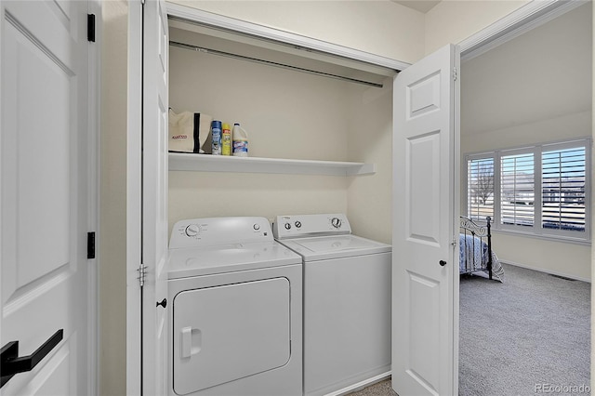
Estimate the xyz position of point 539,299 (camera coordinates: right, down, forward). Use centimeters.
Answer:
(298, 125, 336)

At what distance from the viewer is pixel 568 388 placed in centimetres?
187

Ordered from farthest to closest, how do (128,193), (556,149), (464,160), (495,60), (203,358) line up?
(464,160) → (556,149) → (495,60) → (203,358) → (128,193)

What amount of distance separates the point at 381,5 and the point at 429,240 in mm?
1546

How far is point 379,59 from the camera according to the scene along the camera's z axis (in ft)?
5.80

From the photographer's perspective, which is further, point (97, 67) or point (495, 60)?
point (495, 60)

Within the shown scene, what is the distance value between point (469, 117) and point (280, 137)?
12.3ft

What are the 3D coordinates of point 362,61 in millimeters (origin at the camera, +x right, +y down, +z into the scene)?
(416, -876, 1758)

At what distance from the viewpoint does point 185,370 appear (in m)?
1.40

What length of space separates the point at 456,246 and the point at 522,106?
3.83m

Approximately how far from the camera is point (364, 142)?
2.43 meters

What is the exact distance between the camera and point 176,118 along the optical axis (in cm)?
192

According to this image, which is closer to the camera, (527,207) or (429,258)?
(429,258)

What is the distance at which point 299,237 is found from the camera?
2303 millimetres

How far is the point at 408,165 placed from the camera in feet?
5.71

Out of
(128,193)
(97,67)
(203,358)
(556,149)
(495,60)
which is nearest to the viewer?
(128,193)

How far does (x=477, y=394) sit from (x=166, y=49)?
278cm

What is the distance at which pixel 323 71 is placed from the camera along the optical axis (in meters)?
2.52

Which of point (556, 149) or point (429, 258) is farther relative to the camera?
point (556, 149)

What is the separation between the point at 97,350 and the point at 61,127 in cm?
94

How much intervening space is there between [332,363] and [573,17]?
3215 millimetres

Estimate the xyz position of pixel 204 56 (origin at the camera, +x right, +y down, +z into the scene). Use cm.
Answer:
(-72, -111, 214)

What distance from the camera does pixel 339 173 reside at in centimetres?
265
